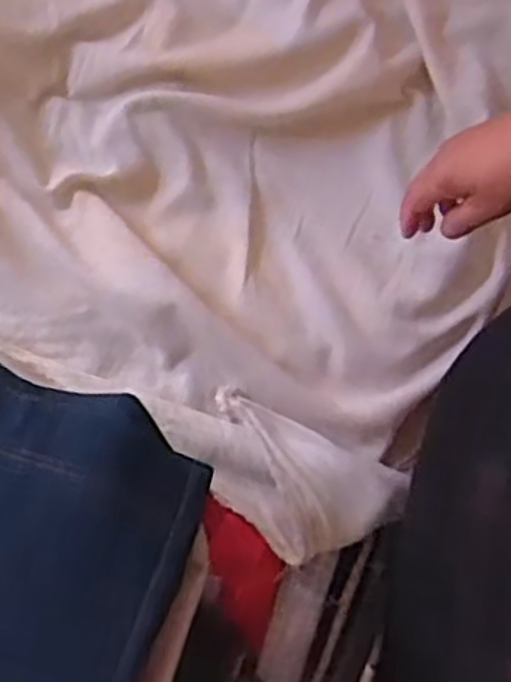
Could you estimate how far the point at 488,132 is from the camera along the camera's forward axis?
1.996 feet

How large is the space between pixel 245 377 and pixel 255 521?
5.32 inches

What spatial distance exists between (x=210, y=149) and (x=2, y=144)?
0.240 m

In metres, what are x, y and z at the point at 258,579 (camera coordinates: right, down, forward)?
(-0.001, 0.215, 0.812)

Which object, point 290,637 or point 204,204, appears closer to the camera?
point 290,637

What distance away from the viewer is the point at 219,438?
819 mm

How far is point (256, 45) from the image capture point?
0.918 meters

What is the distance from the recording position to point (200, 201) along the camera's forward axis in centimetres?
90.2

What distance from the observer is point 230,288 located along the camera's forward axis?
0.882m

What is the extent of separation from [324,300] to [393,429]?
14.7cm

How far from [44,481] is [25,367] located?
24.4 centimetres

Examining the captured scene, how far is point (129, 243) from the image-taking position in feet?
2.819

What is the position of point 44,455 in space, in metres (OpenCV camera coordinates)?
(-0.154, 0.081, 0.602)

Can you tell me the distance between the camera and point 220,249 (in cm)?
90.0

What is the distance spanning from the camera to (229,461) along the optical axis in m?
0.817

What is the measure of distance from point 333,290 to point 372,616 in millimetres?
317

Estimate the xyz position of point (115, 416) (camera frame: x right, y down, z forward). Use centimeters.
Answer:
(-10.7, 5.4, 62.6)

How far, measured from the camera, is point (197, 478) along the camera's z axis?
0.632m

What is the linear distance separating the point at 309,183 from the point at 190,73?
0.631 ft

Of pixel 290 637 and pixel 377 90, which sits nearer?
pixel 290 637
